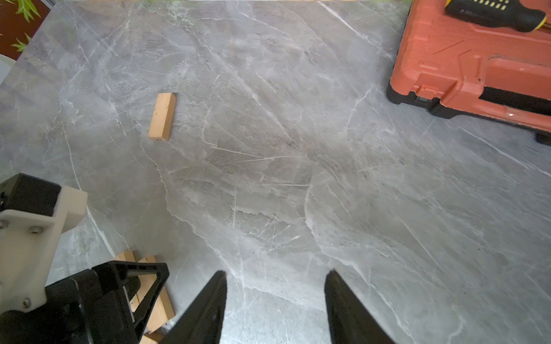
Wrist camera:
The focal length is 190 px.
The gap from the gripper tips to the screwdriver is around 35 cm.
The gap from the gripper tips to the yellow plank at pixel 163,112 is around 30 cm.
